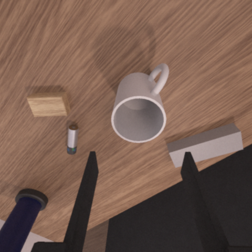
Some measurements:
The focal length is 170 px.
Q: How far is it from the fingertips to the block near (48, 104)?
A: 24.5 cm
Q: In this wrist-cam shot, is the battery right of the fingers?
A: no
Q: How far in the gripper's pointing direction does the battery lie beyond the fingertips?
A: 18.3 cm
